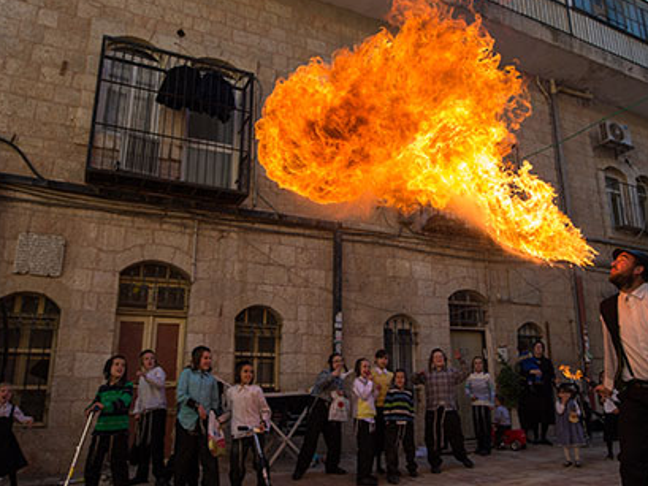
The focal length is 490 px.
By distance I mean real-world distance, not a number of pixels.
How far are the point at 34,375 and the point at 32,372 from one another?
0.05 meters

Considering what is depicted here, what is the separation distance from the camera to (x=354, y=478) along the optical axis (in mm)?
6538

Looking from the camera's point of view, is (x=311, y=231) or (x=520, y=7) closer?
(x=311, y=231)

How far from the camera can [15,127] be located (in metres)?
7.15

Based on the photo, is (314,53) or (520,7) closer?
(314,53)

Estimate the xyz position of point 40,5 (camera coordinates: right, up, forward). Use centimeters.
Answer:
(-461, 386, 774)

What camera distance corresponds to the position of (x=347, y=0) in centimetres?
1037

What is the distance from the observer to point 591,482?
6.18m

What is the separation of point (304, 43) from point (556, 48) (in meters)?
6.27

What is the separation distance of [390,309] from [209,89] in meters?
5.19

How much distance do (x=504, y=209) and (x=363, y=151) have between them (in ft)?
11.8

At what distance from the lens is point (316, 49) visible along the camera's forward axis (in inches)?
393

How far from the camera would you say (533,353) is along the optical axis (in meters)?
10.2

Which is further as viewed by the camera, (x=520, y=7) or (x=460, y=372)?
(x=520, y=7)

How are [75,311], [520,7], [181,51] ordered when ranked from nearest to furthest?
[75,311] < [181,51] < [520,7]

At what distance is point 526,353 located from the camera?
10.7 m

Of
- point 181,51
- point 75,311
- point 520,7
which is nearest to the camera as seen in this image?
point 75,311

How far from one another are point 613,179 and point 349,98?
32.2 ft

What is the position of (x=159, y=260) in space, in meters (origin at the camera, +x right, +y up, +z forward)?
(-2.63, -0.28, 7.67)

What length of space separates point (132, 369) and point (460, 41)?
7294 millimetres

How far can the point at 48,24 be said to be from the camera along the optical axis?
7740 millimetres

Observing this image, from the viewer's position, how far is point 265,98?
916cm

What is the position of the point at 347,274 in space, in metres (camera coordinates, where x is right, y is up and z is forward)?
(0.42, -0.59, 9.18)
